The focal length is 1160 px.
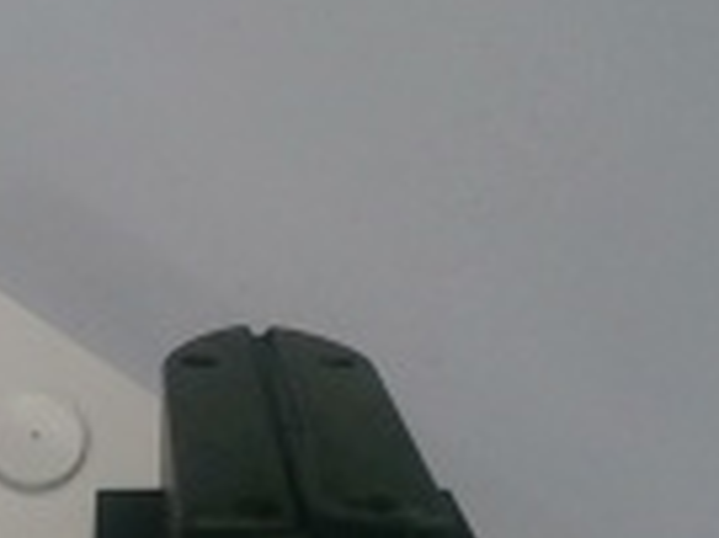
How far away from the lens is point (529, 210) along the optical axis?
24.0 cm

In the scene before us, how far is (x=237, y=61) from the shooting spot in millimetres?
239

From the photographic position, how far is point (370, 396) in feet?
0.323

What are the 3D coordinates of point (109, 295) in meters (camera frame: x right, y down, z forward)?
(-0.045, 0.005, 0.205)

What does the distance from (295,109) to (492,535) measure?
0.092 m

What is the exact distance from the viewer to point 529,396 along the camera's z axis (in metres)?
0.219

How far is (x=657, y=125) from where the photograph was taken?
26.0cm

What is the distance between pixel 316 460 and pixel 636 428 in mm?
146

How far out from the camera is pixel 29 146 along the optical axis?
216 mm

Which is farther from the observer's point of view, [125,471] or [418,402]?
[418,402]

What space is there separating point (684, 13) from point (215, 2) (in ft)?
0.345

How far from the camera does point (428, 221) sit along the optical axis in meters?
0.232

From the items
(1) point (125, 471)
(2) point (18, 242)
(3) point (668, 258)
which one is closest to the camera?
(1) point (125, 471)

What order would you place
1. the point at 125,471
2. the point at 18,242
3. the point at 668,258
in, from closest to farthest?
the point at 125,471 → the point at 18,242 → the point at 668,258

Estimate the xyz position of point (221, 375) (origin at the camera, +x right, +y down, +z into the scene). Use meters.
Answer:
(-0.013, 0.010, 0.103)

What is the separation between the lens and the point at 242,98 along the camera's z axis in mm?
235

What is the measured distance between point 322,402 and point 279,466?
0.037 ft

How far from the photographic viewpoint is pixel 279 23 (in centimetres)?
24.7

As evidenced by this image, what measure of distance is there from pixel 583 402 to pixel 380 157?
0.200 feet

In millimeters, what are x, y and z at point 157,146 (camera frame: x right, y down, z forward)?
(-40, -24, 224)

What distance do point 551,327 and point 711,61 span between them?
0.082m

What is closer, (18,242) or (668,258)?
(18,242)
